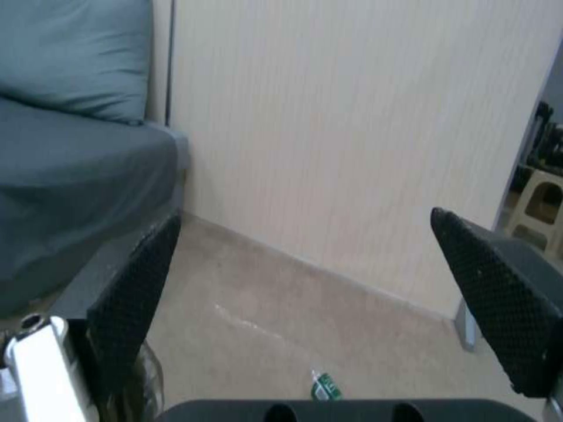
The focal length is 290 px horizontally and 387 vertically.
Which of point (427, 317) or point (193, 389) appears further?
point (427, 317)

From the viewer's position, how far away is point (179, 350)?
2.352 feet

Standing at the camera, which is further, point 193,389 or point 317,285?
point 317,285

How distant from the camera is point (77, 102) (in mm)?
1002

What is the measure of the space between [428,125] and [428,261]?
0.372 m

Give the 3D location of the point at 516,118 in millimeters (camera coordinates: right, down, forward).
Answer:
(704, -212, 858)

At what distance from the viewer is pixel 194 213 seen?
1.336 metres

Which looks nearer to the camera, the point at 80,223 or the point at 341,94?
the point at 80,223

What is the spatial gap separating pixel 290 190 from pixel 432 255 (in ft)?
1.833

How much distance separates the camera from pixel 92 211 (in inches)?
30.46

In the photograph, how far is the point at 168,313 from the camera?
31.87 inches

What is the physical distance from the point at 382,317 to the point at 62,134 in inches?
43.33

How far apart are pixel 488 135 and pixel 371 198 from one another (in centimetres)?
38.5

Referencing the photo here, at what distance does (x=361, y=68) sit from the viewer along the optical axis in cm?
96.6

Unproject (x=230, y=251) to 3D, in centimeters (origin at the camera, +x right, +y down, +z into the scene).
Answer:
(-21.0, 11.8, 114.9)

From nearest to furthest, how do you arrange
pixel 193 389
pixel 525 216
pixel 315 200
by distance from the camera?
pixel 193 389, pixel 315 200, pixel 525 216

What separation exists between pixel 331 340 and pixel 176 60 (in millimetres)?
1014

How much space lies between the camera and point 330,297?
1.038 meters

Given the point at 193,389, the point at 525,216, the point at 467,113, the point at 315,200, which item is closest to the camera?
the point at 193,389

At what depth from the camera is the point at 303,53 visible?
3.334ft

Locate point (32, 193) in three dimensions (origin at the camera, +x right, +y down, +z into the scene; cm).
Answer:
(-54.0, -3.1, 61.6)

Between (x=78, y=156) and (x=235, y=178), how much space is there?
58.9cm

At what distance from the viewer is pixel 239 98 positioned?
1138 millimetres
